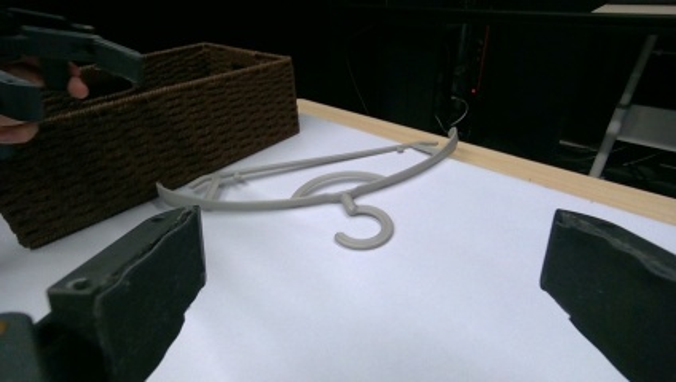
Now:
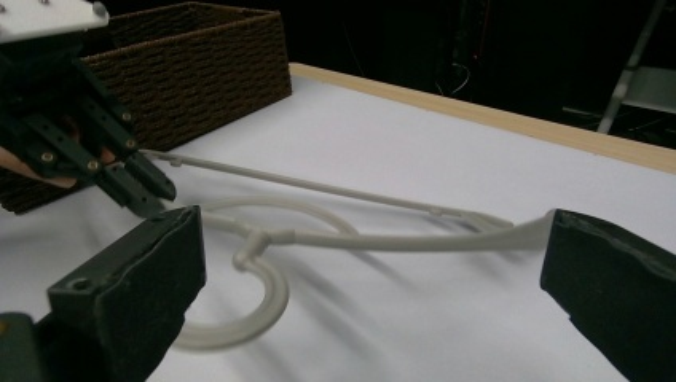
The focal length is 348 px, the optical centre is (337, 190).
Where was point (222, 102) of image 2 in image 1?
[233, 141]
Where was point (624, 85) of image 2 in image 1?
[617, 122]
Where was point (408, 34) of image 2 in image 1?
[409, 69]
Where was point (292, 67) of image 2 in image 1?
[300, 105]
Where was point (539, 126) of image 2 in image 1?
[537, 170]
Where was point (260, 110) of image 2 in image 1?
[269, 148]
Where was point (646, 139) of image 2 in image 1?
[641, 173]
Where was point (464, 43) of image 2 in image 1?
[463, 78]
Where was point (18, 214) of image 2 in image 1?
[33, 249]
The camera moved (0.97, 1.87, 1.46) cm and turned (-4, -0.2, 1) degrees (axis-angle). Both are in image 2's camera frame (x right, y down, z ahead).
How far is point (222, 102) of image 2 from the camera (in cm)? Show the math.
Same point in image 1: (233, 141)
Lens distortion: small
With the camera's turn undone = (233, 141) rotated by (4, 0.2, -1) degrees = (232, 118)
Parallax in y = 118 - 102 = 16 px
Pixels from centre = 118 - 190 = -72 px
Depth = (focal length * move down - pixels from centre * move ahead) / parallax = (348 * 1.87 - (-72) * 1.46) / 16 = (650.76 - (-105.12)) / 16 = 755.88 / 16 = 47.2 cm
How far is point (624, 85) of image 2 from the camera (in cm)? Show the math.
Same point in image 1: (617, 122)
Lens distortion: small
With the camera's turn undone = (617, 122) rotated by (4, 0.2, -1) degrees = (622, 91)
Parallax in y = 91 - 85 = 6 px, too small to triangulate
Depth by eye ~ 131.9 cm
